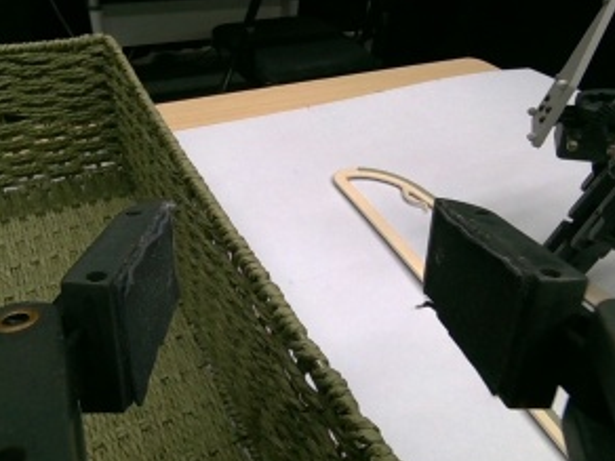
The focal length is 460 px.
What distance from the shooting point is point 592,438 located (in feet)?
0.231

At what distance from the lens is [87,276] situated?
7.2cm

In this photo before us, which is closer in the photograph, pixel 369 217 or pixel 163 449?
pixel 163 449

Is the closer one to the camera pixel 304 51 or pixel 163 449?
pixel 163 449

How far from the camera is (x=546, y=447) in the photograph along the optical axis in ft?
0.855

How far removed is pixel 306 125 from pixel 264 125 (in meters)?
0.046

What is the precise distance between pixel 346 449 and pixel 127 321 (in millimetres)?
89

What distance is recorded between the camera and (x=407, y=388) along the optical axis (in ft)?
0.902

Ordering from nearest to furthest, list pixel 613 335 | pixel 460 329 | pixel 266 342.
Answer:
pixel 613 335 < pixel 460 329 < pixel 266 342

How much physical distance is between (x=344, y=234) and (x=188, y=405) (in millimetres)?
184

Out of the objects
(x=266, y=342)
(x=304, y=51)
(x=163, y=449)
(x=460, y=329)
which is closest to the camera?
(x=460, y=329)

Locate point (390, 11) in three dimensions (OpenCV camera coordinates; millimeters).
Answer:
(217, -577, 1224)

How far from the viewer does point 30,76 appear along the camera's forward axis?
30.8 centimetres

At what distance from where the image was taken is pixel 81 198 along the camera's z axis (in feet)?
1.172

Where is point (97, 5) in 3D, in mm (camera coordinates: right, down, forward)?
(-662, -712, 1395)

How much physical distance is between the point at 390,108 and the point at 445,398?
0.376m

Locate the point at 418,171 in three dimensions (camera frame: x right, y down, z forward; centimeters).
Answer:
(10.8, -5.8, 45.9)

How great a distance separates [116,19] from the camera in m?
1.474

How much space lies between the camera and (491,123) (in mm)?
562

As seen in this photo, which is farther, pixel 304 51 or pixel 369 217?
pixel 304 51

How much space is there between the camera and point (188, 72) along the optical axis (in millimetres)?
1725

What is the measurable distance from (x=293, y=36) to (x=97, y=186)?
3.493ft

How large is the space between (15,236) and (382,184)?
12.14 inches
